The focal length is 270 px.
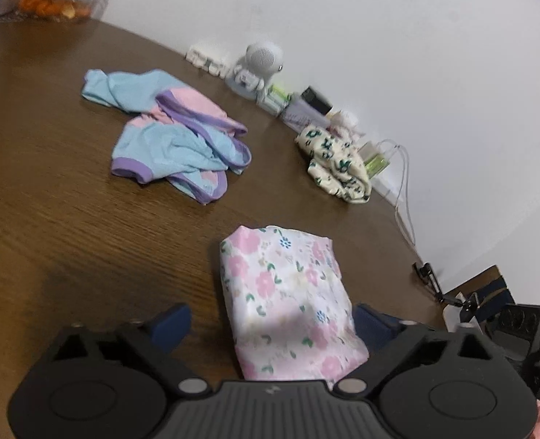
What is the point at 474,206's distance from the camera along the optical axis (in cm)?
85.0

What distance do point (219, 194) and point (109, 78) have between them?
205mm

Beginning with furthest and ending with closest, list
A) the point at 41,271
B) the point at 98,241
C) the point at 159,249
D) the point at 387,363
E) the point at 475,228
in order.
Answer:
the point at 475,228, the point at 159,249, the point at 98,241, the point at 41,271, the point at 387,363

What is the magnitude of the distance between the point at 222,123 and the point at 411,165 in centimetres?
65.2

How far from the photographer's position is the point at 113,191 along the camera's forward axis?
0.201 metres

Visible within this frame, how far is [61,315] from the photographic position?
119 mm

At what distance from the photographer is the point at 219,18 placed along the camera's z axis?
1.588 feet

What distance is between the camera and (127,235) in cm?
18.6

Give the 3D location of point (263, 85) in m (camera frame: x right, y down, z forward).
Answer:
(-0.014, -0.303, 0.564)

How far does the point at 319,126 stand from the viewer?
59.7 cm

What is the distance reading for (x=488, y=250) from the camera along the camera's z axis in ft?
3.364

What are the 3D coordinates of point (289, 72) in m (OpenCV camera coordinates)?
(0.046, -0.352, 0.582)

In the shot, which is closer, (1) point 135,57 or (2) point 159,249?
(2) point 159,249

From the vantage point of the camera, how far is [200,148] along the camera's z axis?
280mm

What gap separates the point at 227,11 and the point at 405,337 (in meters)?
0.661

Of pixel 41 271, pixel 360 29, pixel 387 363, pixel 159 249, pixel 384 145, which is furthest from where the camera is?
pixel 384 145

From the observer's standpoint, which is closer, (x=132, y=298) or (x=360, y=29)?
(x=132, y=298)

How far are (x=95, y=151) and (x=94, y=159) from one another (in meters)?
0.012

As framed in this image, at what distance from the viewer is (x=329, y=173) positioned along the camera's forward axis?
0.472 metres

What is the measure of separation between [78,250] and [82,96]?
21.2 cm

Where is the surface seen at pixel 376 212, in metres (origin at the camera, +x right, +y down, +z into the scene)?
(0.247, -0.020, 0.602)

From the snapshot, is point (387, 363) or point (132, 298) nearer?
point (387, 363)

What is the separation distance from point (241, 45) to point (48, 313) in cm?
62.2
